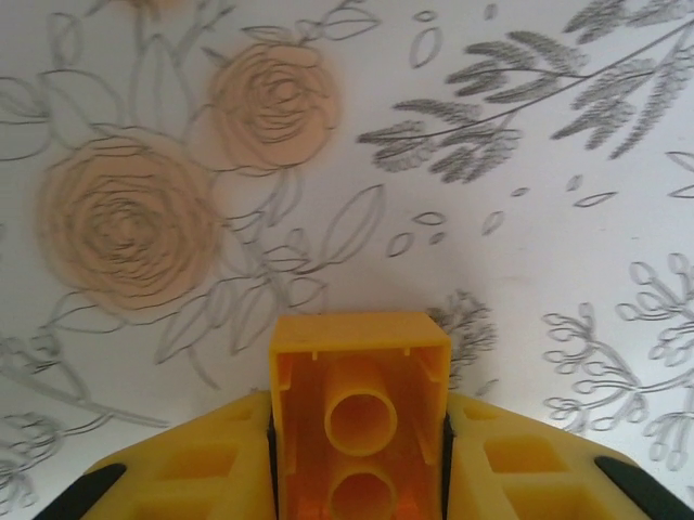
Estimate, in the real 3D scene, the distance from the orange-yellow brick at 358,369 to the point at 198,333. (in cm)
approx. 4.0 cm

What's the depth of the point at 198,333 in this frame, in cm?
approx. 9.5 cm

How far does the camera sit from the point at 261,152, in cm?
approx. 9.1 cm

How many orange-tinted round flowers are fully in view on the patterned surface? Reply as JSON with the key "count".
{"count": 2}

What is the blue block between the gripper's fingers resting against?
The block isn't blue; it's orange-yellow.

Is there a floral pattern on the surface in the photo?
Yes, there is.

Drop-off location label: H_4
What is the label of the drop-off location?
H_4

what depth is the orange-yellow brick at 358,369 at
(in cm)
approx. 7.9 cm

